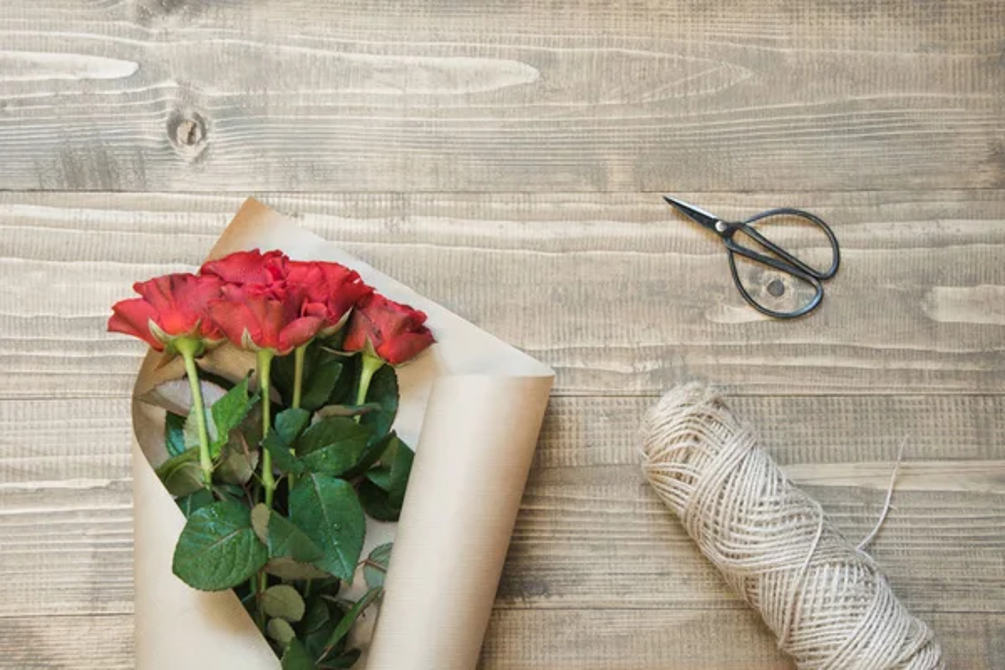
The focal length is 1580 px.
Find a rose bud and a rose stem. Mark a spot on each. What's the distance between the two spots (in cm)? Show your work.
Rose bud: pixel (267, 317), depth ≈ 89.4 cm
Rose stem: pixel (265, 453), depth ≈ 91.8 cm
Gap in the image plane ≈ 7.9 cm
Depth gap = 91.8 − 89.4 = 2.4 cm
Straight-line distance = √(gap in the image plane² + depth gap²) = √(7.9² + 2.4²) = 8.3 cm
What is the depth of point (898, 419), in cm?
105.4
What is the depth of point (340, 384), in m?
0.96
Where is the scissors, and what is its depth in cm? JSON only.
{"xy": [767, 245], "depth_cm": 105.4}
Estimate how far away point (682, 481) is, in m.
0.99
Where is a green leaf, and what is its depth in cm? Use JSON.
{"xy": [330, 521], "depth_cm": 90.9}
